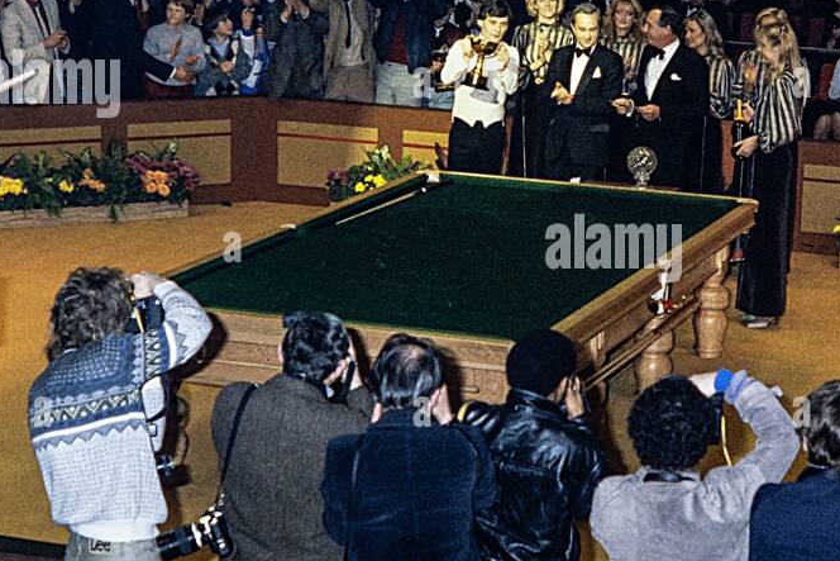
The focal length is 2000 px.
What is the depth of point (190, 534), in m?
6.188
